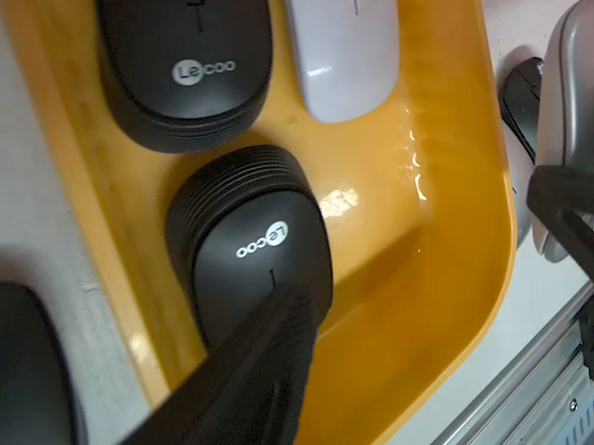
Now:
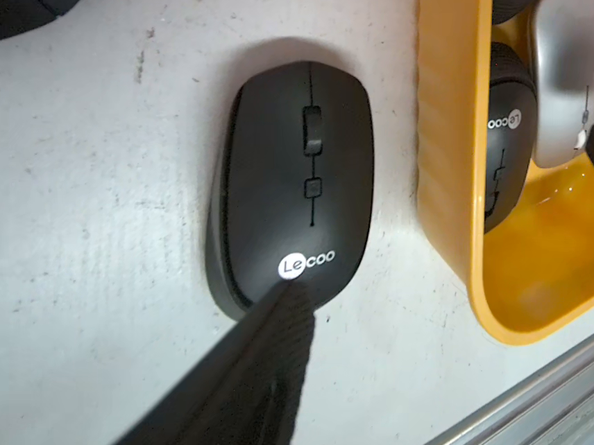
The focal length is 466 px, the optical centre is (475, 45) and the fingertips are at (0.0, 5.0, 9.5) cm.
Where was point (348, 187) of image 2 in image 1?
[23, 417]
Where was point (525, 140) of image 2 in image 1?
[308, 247]
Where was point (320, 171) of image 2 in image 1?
out of view
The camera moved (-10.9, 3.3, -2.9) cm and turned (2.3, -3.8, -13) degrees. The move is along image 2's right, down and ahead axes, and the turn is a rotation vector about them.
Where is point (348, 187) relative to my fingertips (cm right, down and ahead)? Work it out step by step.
In image 1: (23, 417)
Lens distortion: small
With the camera's turn undone = (23, 417) rotated by (-2.3, 3.8, 13) degrees = (-1, 317)
Parallax in x = -1 − 348 = -349 px
Pixels from centre = -1 − 475 = -476 px
Depth = (focal length × move right − pixels from centre × move ahead) / parallax = (466 × (-10.9) − (-476) × (-2.9)) / (-349) = (-5079.4 − 1380.4) / (-349) = -6459.8 / (-349) = 18.5 cm
Right of the camera ≈ -5.1 cm
Down from the camera ≈ 5.3 cm
Offset = (right, down, depth) − fingertips = (-5.1, 5.3, 18.5) − (0.0, 5.0, 9.5) = (-5.1, 0.3, 9.0) cm
Between the fingers? no
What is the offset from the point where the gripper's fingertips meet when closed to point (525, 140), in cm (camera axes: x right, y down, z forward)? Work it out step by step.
In image 1: (308, 247)
Lens distortion: small
With the camera's turn undone = (308, 247) rotated by (-2.3, 3.8, 13) degrees = (297, 225)
Parallax in x = 297 − 525 = -228 px
Pixels from centre = 297 − 475 = -178 px
Depth = (focal length × move right − pixels from centre × move ahead) / parallax = (466 × (-10.9) − (-178) × (-2.9)) / (-228) = (-5079.4 − 516.2) / (-228) = -5595.6 / (-228) = 24.5 cm
Right of the camera ≈ 2.6 cm
Down from the camera ≈ 4.7 cm
Offset = (right, down, depth) − fingertips = (2.6, 4.7, 24.5) − (0.0, 5.0, 9.5) = (2.6, -0.3, 15.0) cm
Between the fingers? no
